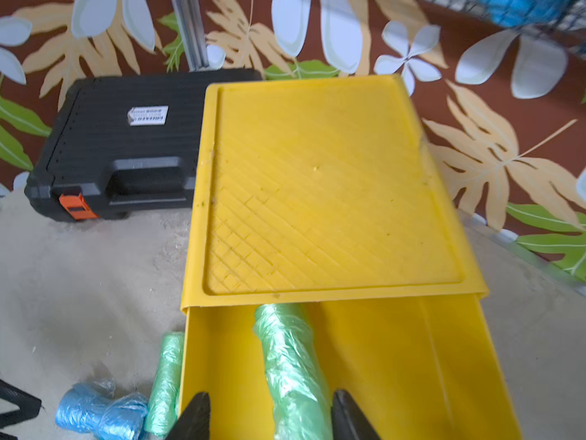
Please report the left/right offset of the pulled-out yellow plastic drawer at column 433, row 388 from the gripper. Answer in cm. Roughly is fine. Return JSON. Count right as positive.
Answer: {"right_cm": 12}
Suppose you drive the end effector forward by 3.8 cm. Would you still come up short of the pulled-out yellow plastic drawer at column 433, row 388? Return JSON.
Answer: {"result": true}
